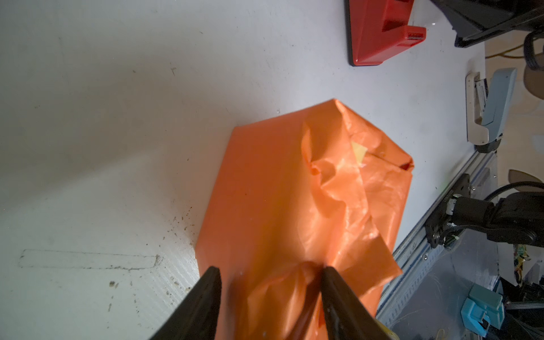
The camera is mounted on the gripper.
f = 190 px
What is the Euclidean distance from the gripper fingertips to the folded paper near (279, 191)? Roughly 4.3cm
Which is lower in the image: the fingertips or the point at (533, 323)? The point at (533, 323)
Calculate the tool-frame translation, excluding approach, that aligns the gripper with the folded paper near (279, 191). Right: 0.5cm / up: 4.1cm
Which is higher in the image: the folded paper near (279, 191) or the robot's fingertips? The folded paper near (279, 191)
